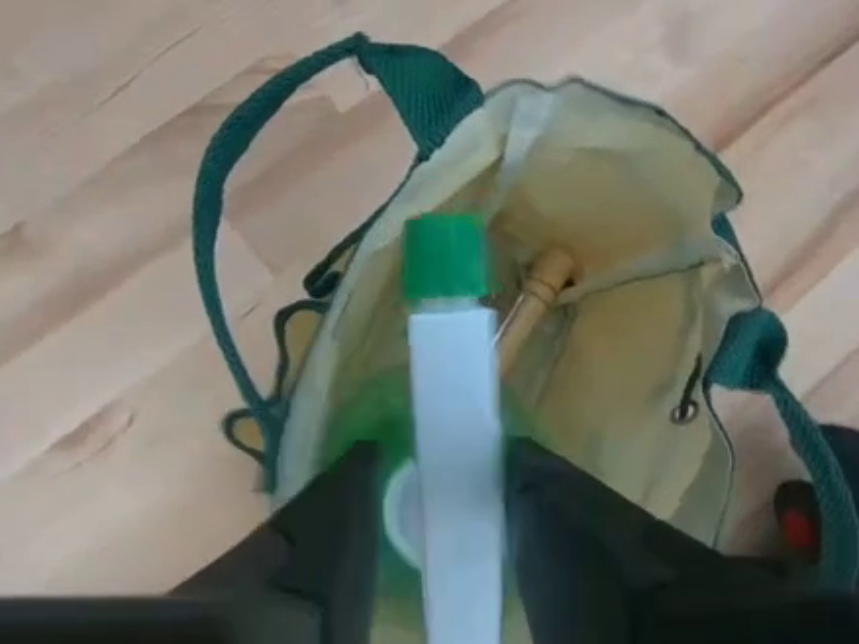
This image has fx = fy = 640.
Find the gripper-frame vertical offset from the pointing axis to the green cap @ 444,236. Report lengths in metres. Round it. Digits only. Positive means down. -0.04
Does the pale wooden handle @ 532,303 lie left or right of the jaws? right
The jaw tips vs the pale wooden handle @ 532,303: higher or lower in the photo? lower
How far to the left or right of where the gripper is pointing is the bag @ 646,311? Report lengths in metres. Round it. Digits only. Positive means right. 0.09
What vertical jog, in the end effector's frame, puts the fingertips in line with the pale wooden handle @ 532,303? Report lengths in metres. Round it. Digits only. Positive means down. 0.03
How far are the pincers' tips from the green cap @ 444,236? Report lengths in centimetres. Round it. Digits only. 4
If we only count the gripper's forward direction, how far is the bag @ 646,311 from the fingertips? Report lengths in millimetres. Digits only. 146
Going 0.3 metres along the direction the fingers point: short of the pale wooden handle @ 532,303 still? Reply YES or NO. NO
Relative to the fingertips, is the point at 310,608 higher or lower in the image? lower
